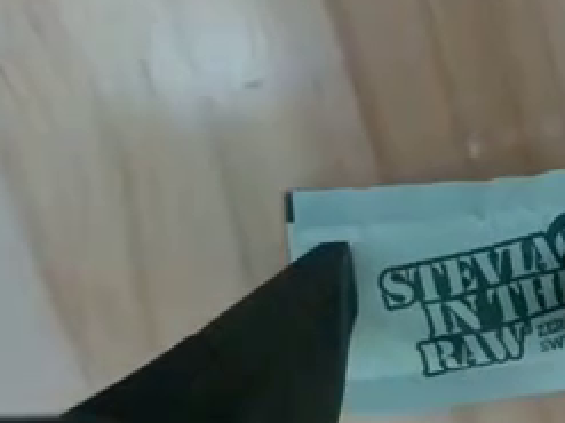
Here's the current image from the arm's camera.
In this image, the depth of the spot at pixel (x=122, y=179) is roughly 9.8 centimeters.
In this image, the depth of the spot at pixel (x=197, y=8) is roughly 9.0 centimeters.
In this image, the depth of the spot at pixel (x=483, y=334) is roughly 10.0 centimeters.
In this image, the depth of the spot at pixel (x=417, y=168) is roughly 9.2 centimeters.
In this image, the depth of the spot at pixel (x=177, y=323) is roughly 10.3 centimeters.
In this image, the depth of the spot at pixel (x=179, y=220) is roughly 9.9 centimeters.
